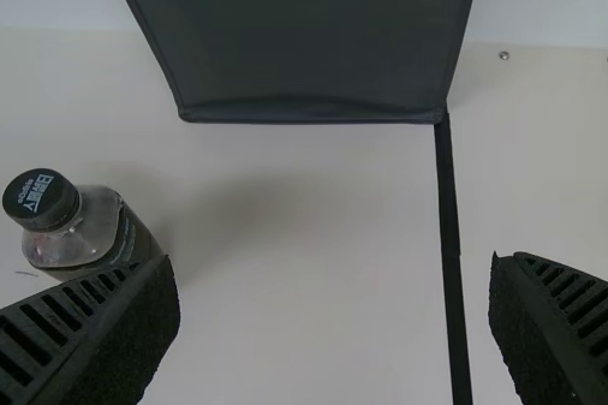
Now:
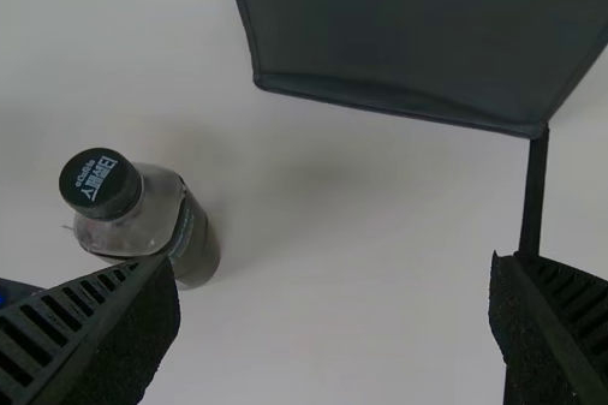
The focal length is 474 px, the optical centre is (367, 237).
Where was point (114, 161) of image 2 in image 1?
[51, 177]
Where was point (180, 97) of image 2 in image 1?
[113, 141]
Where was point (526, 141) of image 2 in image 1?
[430, 127]
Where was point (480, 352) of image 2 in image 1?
[419, 312]
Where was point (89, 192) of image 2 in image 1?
[31, 206]
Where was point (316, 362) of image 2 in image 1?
[272, 348]
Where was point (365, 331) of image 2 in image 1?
[313, 312]
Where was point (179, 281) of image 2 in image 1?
hidden
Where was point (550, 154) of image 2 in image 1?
[453, 134]
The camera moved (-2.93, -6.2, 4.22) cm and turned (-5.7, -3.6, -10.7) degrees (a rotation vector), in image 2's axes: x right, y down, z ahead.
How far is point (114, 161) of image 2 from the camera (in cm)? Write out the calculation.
Same point in image 1: (51, 177)
Lens distortion: small
Corrected for the turn = (51, 177) rotated by (5.7, 3.6, 10.7) degrees = (106, 77)
Parallax in y = 77 − 161 = -84 px
Pixels from centre = 77 − 237 = -160 px
Depth = (focal length × move down − pixels from centre × move ahead) / parallax = (474 × (-6.2) − (-160) × 4.22) / (-84) = (-2938.8 − (-675.2)) / (-84) = -2263.6 / (-84) = 26.9 cm
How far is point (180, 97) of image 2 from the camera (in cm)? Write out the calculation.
Same point in image 1: (113, 141)
Lens distortion: small
Corrected for the turn = (113, 141) rotated by (5.7, 3.6, 10.7) degrees = (169, 51)
Parallax in y = 51 − 97 = -46 px
Pixels from centre = 51 − 237 = -186 px
Depth = (focal length × move down − pixels from centre × move ahead) / parallax = (474 × (-6.2) − (-186) × 4.22) / (-46) = (-2938.8 − (-784.92)) / (-46) = -2153.88 / (-46) = 46.8 cm
